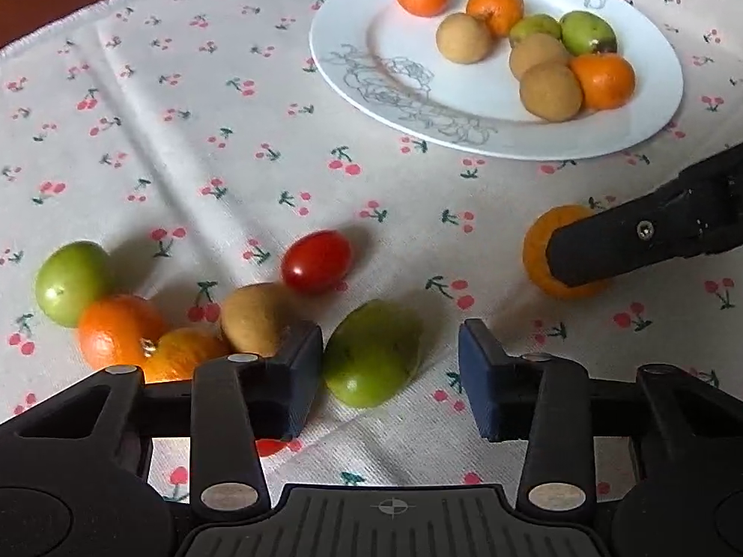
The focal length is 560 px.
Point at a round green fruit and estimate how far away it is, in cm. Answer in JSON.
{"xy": [73, 281], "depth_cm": 16.6}
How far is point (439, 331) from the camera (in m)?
0.183
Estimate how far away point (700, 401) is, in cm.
7.9
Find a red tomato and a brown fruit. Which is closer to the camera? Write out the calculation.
Red tomato: at (317, 260), depth ≈ 18.7 cm
Brown fruit: at (254, 316), depth ≈ 16.2 cm
Depths: 16.2 < 18.7
Answer: brown fruit
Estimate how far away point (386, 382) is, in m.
0.153
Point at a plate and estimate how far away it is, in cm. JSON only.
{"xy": [365, 55], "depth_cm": 28.0}
